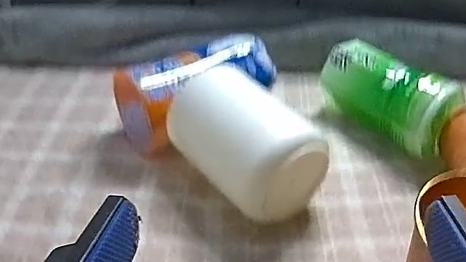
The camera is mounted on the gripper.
Query: In a horizontally flipped copy of this photo, is the green bottle @ (x=401, y=101) to the right or left of the white bottle @ (x=256, y=151)?
[1] left [2] right
Result: 1
Query: If I tell someone standing where the camera is to look right of the green bottle @ (x=401, y=101) to find the white bottle @ (x=256, y=151), is that correct advice?
[1] yes [2] no
Result: 2
